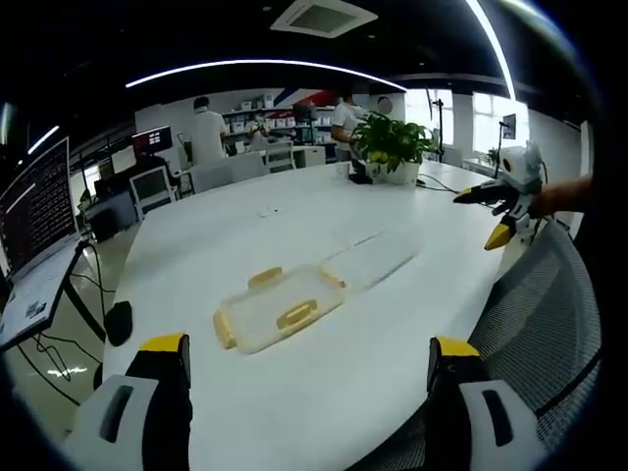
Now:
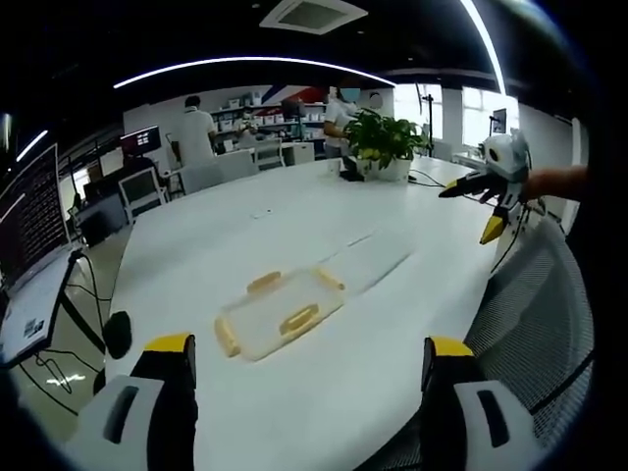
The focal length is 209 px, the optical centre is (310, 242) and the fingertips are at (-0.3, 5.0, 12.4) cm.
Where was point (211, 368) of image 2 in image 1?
[208, 360]
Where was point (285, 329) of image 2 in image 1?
[282, 323]
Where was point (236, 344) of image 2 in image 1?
[233, 337]
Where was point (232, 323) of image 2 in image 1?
[231, 316]
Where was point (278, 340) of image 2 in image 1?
[275, 334]
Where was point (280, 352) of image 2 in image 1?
[277, 346]
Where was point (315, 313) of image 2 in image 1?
[314, 309]
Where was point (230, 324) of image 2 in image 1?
[228, 317]
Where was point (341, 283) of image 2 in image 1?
[343, 281]
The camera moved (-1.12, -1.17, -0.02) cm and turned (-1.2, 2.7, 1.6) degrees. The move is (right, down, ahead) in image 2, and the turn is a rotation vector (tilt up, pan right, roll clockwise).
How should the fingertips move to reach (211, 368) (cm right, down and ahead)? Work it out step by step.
Same point in image 1: (208, 360)
Lens distortion: large, but it has little effect on this depth
Corrected for the turn = (208, 360) rotated by (1.2, -2.7, -1.6) degrees = (200, 360)
Shift in x = 200 - 211 = -11 px
Pixels from centre = 200 - 310 = -110 px
Depth = (focal length * move right - pixels from centre * move ahead) / shift = (209 * (-1.12) - (-110) * (-0.02)) / (-11) = (-234.08 - 2.2) / (-11) = -236.28 / (-11) = 21.5 cm
Right of the camera ≈ -13.1 cm
Down from the camera ≈ 16.6 cm
From the fingertips = (right, down, depth) - fingertips = (-13.1, 16.6, 21.5) - (-0.3, 5.0, 12.4) = (-12.8, 11.6, 9.1) cm
Is that point where the fingertips would close? no
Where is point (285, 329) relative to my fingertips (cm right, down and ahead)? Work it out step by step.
Same point in image 1: (282, 323)
Lens distortion: too large to triangulate
Depth ≈ 24.1 cm
Right of the camera ≈ -3.2 cm
Down from the camera ≈ 10.7 cm
From the fingertips = (right, down, depth) - fingertips = (-3.2, 10.7, 24.1) - (-0.3, 5.0, 12.4) = (-2.9, 5.7, 11.7) cm
Is that point where the fingertips would close? no
